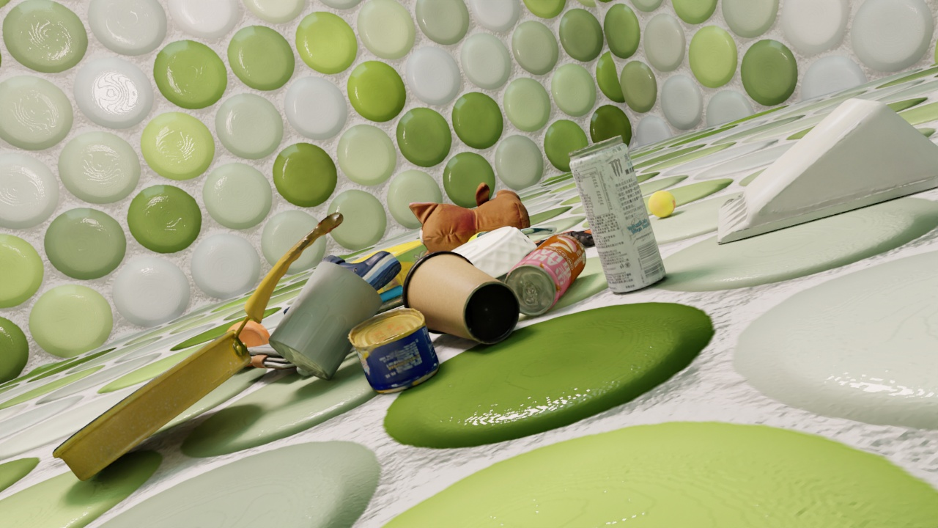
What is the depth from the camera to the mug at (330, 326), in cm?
75.0
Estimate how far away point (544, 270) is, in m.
0.71
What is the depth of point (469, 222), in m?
1.09
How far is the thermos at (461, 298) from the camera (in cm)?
69.6
